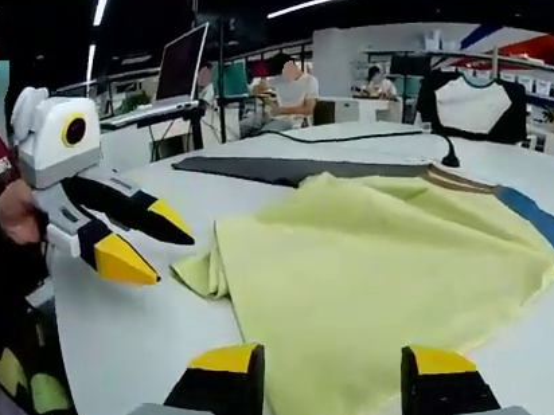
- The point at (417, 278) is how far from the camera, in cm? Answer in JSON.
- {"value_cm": 17.9}
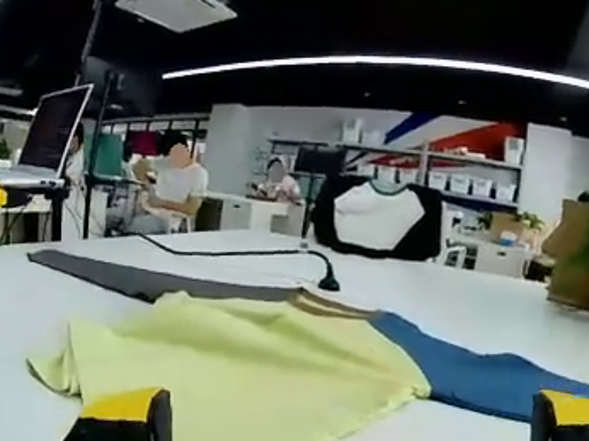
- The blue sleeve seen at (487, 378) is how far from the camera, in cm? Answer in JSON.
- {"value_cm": 28.9}
